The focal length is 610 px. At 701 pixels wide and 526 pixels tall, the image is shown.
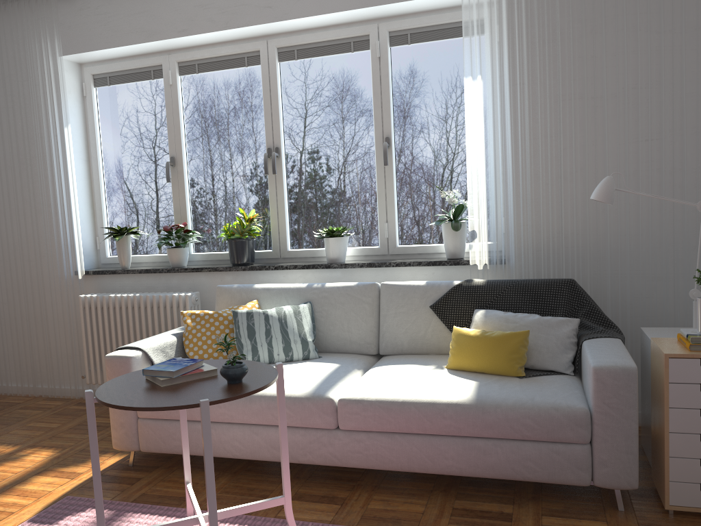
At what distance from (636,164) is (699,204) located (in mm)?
504

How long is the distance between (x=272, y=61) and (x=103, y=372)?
239 cm

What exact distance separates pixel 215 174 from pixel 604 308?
268 cm

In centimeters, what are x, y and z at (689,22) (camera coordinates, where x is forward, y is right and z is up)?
(305, 170, 126)

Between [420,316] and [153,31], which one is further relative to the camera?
[153,31]

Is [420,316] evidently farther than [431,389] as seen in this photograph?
Yes

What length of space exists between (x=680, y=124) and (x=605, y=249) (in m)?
0.72

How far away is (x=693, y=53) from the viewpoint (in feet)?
9.99

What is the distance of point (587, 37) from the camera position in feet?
10.5

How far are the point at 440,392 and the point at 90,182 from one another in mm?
3268

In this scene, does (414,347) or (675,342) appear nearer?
(675,342)

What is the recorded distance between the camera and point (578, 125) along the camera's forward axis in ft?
10.6

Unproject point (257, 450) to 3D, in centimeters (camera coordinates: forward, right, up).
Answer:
(281, -43, -82)

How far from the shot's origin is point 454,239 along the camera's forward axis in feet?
11.9

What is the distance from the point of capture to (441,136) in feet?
12.4

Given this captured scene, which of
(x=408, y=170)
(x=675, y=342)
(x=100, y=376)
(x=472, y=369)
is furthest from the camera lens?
(x=100, y=376)

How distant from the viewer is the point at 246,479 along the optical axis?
2886 mm

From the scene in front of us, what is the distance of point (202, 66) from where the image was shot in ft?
13.8

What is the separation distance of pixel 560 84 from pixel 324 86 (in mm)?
1498

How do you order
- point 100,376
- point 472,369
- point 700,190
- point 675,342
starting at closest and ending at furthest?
point 675,342
point 472,369
point 700,190
point 100,376

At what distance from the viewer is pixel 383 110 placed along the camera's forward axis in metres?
3.84

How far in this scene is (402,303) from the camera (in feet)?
10.9

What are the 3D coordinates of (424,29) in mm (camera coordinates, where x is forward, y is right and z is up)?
(3736, 453, 1500)
